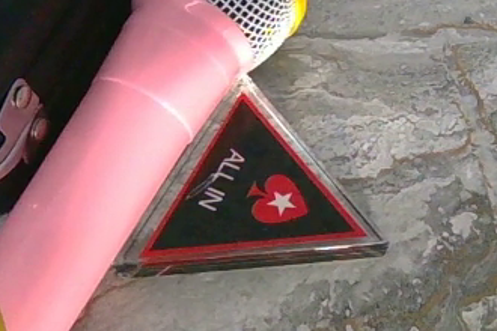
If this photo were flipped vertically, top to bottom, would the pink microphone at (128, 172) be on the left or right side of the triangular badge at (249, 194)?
Left
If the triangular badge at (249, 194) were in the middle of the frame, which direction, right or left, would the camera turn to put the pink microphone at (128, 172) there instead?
Left
